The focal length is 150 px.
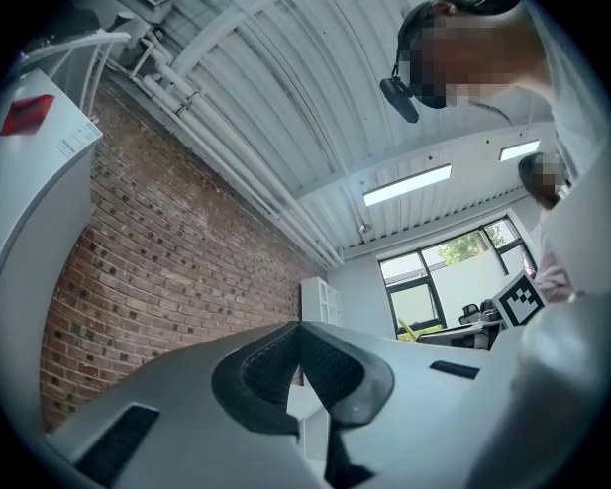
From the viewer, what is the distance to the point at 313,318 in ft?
5.62

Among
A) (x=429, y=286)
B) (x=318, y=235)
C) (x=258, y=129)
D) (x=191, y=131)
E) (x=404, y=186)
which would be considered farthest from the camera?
(x=429, y=286)

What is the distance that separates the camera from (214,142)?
100.5 cm

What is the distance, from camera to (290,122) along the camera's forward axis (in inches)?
50.35

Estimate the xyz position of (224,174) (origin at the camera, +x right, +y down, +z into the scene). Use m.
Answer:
(-0.829, -0.723, 1.343)

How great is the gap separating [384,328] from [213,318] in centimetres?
268.4

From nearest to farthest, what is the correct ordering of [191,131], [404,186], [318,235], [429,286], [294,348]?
1. [294,348]
2. [191,131]
3. [404,186]
4. [318,235]
5. [429,286]

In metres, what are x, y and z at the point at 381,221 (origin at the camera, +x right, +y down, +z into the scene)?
(1.418, -0.438, 2.599)

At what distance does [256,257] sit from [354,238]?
7.117 feet

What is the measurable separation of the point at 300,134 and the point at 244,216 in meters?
1.07

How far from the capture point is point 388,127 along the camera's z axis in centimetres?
128.7

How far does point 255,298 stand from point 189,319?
63.4 cm

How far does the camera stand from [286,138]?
141.3 cm

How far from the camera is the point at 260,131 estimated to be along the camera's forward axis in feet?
4.33

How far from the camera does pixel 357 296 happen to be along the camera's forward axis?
2778 millimetres

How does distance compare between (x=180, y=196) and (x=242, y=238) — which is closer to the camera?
(x=180, y=196)

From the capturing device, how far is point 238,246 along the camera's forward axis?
130.9cm

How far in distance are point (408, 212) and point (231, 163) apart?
2.86 metres

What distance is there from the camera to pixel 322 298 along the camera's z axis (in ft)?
6.17

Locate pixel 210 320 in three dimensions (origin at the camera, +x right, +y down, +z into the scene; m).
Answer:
(-0.652, 0.520, 0.852)

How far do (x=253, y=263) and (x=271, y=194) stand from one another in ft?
2.56

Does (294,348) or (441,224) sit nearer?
(294,348)

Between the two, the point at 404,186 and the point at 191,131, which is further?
the point at 404,186
